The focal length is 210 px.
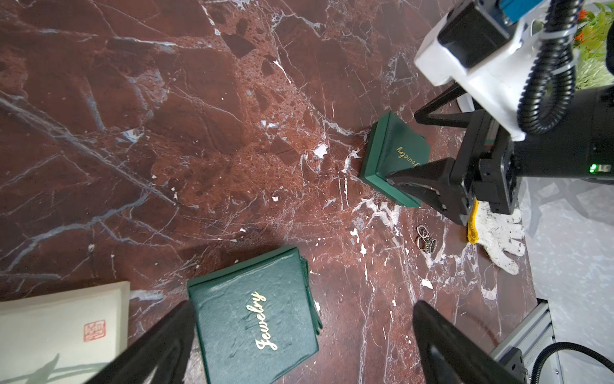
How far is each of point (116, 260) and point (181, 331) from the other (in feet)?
0.354

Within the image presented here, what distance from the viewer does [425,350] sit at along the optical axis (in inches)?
3.36

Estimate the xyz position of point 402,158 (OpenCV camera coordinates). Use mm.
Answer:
(118, -37, 262)

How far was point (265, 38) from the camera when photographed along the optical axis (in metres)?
0.232

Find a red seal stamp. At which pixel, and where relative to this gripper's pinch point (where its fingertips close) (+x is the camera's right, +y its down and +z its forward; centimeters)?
(95, 331), offset (-11.3, 2.0, 2.0)

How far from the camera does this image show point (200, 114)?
19.1 centimetres

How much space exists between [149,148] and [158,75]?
59 mm

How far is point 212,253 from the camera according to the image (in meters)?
0.183

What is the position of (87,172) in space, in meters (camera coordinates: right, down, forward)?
(-0.152, -0.012, 0.150)

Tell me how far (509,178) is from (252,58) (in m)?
0.248

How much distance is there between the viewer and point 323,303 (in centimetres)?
22.8

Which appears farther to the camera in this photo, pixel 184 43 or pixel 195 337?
pixel 184 43

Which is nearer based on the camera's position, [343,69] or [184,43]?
[184,43]

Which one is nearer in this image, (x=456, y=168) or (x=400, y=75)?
(x=456, y=168)

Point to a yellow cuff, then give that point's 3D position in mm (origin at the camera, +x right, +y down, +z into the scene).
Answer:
(473, 230), at (297, 64, 380)

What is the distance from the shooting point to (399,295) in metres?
0.285

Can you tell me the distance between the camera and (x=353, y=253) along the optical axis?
0.256 metres

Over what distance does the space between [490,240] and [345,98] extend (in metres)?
0.375

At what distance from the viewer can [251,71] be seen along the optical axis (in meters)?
0.219
